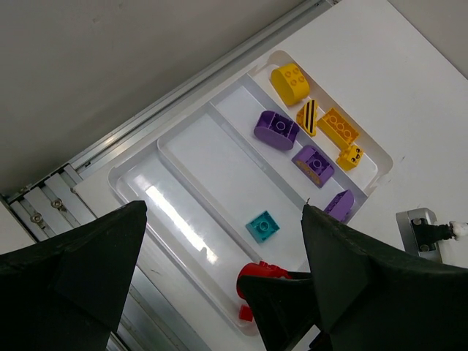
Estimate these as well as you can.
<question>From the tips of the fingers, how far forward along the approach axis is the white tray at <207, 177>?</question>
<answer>0.180 m</answer>
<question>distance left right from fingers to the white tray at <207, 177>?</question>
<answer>left 0.034 m</answer>
